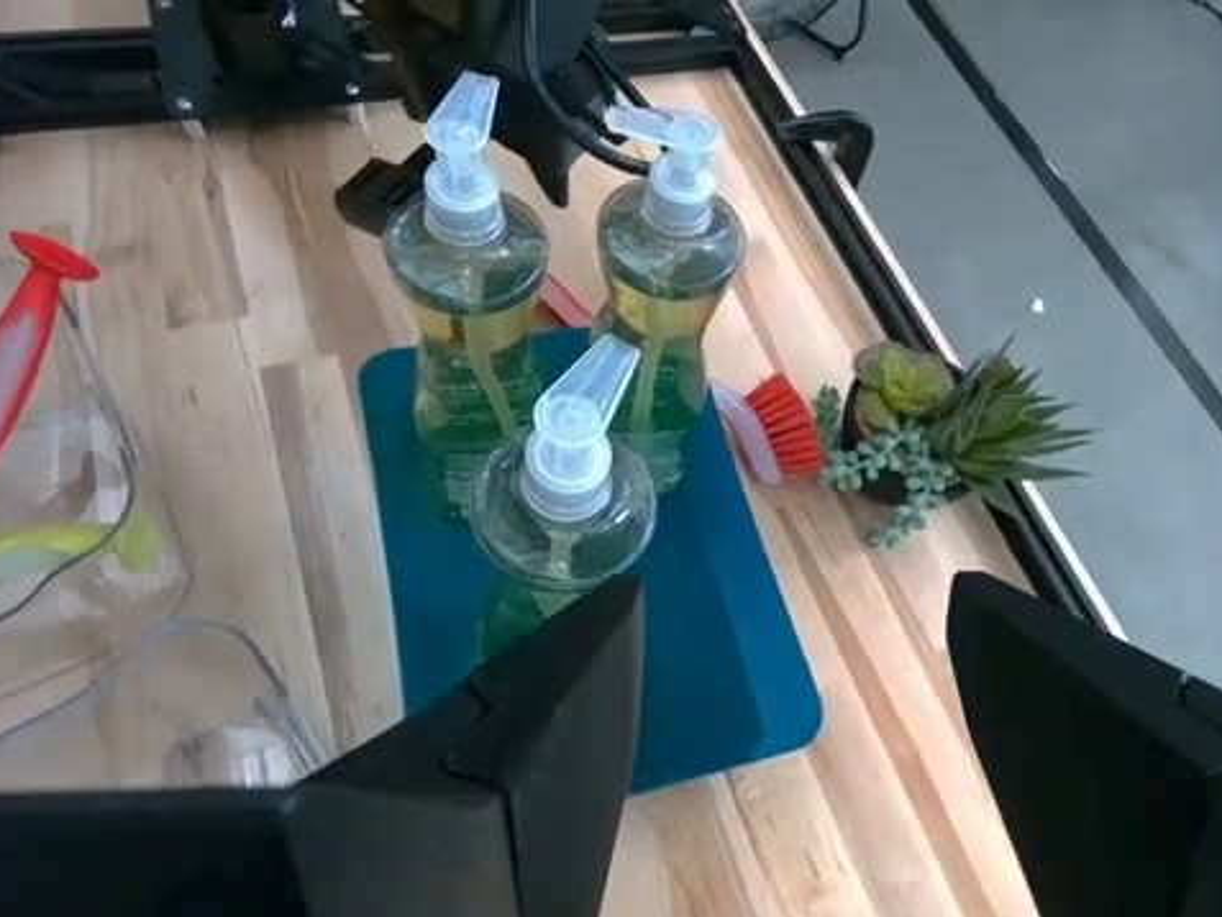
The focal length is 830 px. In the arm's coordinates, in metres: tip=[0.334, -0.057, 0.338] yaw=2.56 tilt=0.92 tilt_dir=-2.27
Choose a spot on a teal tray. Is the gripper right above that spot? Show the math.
Teal tray: at (733, 705)
Going straight down, the gripper lands at: (643, 869)
Gap right in the image ≈ 0.044 m
Gap up in the image ≈ 0.082 m
Image right, in the arm's axes = (cos(yaw), sin(yaw)) = (cos(2.56), sin(2.56)) = (-0.836, 0.549)
Image up, in the arm's axes = (-sin(yaw), cos(yaw)) = (-0.549, -0.836)
Move = gap right × image right + gap up × image up = 0.044 × (-0.836, 0.549) + 0.082 × (-0.549, -0.836) = (-0.082, -0.044) m
New position = tip + move = (0.334, -0.057) + (-0.082, -0.044) = (0.252, -0.101) m
Length of the move = √((-0.082)² + (-0.044)²) = 0.093 m
Lined up (within 0.02 m)? 0.093 ≥ 0.02, so no
